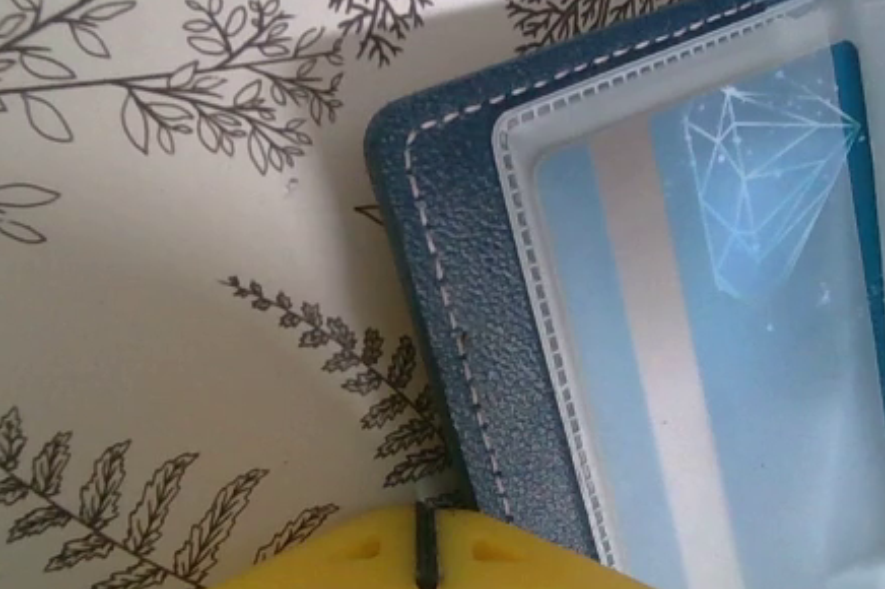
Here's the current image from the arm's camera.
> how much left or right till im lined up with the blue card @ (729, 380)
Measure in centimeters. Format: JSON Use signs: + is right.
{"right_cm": 3.9}
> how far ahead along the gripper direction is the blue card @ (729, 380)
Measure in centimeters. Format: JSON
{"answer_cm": 1.4}
